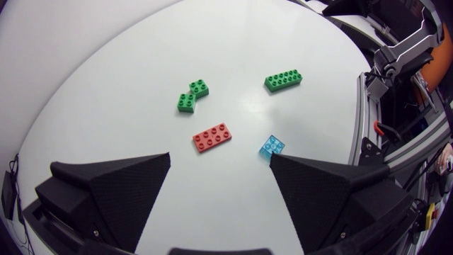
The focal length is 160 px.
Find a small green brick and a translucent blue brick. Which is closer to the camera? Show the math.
Small green brick: pixel (199, 88), depth ≈ 32.4 cm
Translucent blue brick: pixel (274, 145), depth ≈ 25.8 cm
Depths: 25.8 < 32.4
Closer: translucent blue brick
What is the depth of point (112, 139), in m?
0.284
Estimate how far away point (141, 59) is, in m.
0.412
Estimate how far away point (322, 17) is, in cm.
64.4
